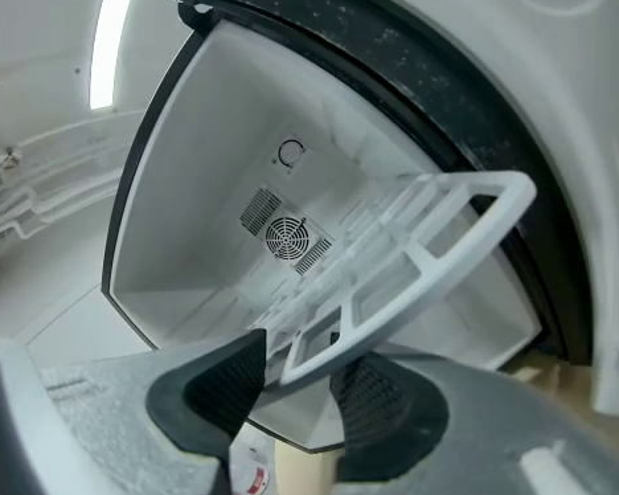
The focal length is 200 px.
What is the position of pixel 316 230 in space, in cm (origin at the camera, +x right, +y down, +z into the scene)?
(1.3, -2.9, 35.4)

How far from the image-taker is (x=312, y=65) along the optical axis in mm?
103

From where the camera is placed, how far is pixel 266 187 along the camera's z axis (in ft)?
1.132

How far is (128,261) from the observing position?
21.7 cm

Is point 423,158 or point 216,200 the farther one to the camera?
point 216,200

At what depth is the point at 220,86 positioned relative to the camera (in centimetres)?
14.9

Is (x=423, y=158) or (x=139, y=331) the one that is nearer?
(x=423, y=158)

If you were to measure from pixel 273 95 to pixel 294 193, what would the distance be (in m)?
0.163

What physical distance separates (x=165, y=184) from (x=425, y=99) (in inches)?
9.84

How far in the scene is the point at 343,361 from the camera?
0.084m

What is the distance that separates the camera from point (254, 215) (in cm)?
36.6

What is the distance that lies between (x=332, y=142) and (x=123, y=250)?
0.325 metres

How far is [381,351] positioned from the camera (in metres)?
0.081

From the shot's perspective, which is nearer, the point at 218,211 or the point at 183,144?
the point at 183,144

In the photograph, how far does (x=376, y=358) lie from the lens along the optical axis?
3.01 inches

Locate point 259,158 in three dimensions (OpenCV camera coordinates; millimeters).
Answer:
(-87, -158, 327)

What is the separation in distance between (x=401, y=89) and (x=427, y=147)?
5.6 cm

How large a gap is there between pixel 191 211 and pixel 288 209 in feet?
0.542

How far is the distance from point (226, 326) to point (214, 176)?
0.871 ft

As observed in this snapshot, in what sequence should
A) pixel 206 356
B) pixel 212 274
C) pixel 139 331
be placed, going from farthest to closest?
pixel 212 274, pixel 139 331, pixel 206 356

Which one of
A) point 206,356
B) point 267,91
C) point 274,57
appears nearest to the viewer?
point 206,356

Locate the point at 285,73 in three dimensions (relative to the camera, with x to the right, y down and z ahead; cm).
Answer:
(-1.8, -13.4, 12.3)

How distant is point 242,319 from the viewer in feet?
1.248
